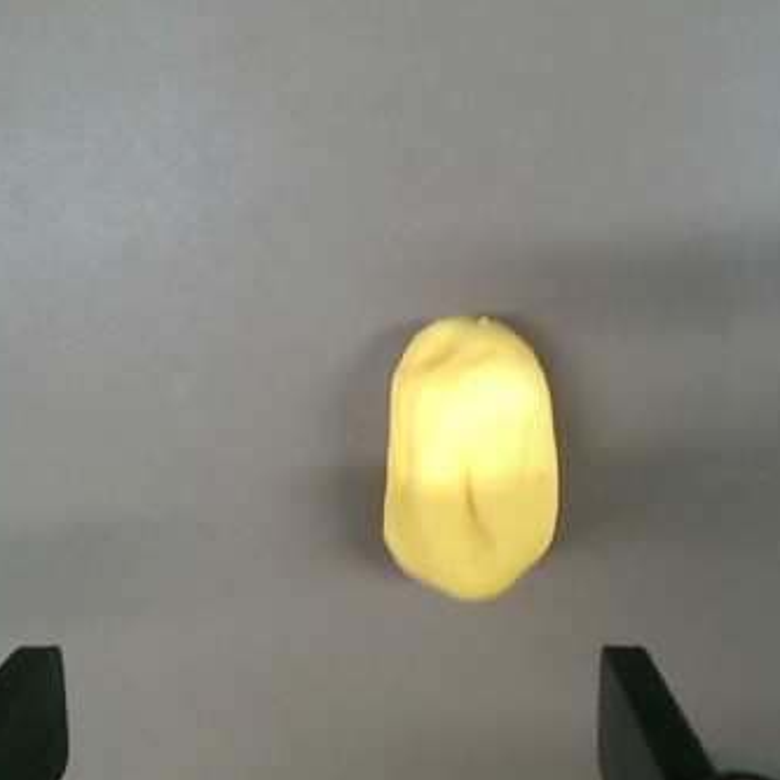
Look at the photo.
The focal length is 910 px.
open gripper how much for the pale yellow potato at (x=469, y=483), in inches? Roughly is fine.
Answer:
2 inches
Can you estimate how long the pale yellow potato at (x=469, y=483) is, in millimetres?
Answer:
87 millimetres
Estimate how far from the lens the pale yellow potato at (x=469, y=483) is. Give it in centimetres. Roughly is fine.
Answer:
28 centimetres
